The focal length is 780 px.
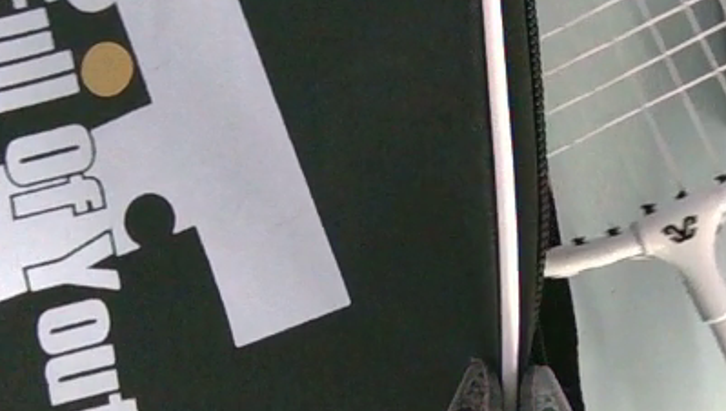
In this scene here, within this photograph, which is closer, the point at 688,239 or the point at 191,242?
the point at 688,239

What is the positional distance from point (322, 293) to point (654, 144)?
0.166 m

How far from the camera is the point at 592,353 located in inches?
11.18

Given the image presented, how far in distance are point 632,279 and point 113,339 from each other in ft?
0.613

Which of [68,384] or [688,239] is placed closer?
[688,239]

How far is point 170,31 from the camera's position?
0.214 metres

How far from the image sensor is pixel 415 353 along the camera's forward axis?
0.207m

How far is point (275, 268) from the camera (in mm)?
210

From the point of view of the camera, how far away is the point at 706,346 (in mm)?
304

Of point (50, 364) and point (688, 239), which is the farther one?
point (50, 364)

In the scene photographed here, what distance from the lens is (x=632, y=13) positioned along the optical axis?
307 mm

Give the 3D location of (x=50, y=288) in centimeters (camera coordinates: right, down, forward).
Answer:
(-7.5, 2.1, 21.0)

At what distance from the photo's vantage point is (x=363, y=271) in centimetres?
20.9

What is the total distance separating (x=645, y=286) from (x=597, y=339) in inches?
1.23

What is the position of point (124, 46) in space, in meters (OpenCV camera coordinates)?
(-0.057, -0.038, 0.214)

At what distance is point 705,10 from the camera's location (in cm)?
32.0

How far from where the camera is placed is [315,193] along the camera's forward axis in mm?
211

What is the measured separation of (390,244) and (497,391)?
92 mm

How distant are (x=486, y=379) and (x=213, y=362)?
100mm

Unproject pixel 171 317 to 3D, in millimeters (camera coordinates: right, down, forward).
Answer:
(-47, 29, 209)

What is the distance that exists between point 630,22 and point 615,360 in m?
0.135
